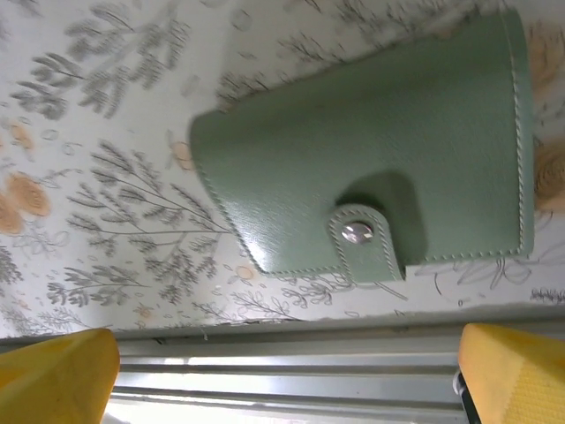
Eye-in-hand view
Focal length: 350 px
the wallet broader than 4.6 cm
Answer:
yes
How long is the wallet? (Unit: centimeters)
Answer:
10.4
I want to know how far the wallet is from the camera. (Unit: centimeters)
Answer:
10.6
